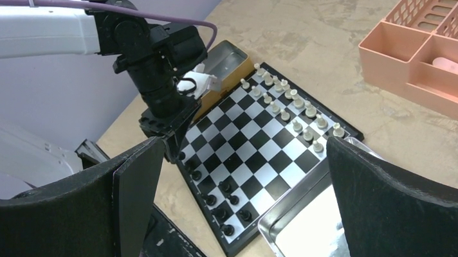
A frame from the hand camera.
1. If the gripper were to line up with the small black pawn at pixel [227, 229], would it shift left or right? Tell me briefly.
Left for the small black pawn at pixel [227, 229].
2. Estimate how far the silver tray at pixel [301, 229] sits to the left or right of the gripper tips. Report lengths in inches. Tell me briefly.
Something like 3.2 inches to the right.
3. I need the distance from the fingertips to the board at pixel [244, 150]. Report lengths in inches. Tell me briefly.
roughly 14.4 inches
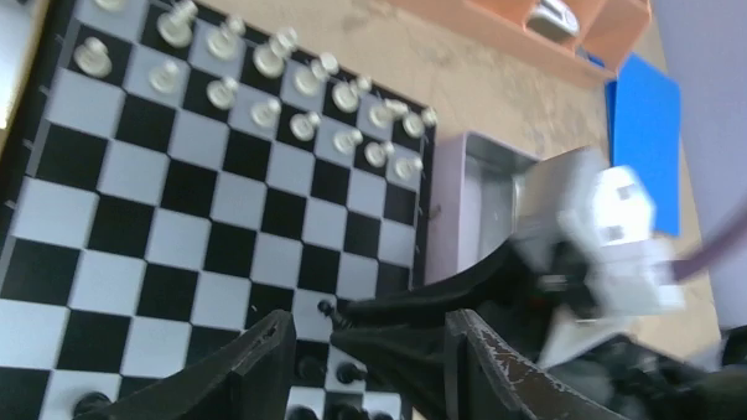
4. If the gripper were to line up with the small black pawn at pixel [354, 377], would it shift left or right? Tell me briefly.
Left for the small black pawn at pixel [354, 377].
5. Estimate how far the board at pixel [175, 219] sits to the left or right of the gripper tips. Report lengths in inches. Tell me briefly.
Something like 5.0 inches to the left.
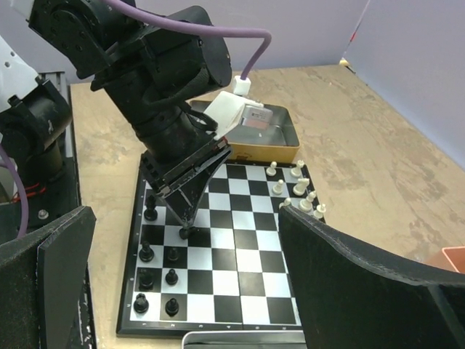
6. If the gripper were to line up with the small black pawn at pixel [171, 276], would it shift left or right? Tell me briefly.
Left for the small black pawn at pixel [171, 276].
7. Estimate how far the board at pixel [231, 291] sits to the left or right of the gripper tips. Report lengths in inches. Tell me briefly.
Something like 2.1 inches to the right.
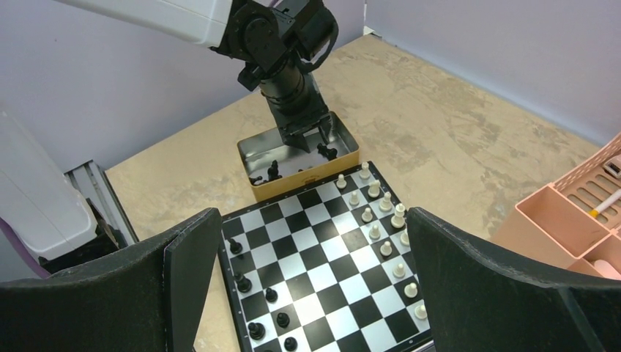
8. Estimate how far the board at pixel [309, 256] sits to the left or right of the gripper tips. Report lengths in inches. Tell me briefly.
Something like 0.3 inches to the left.
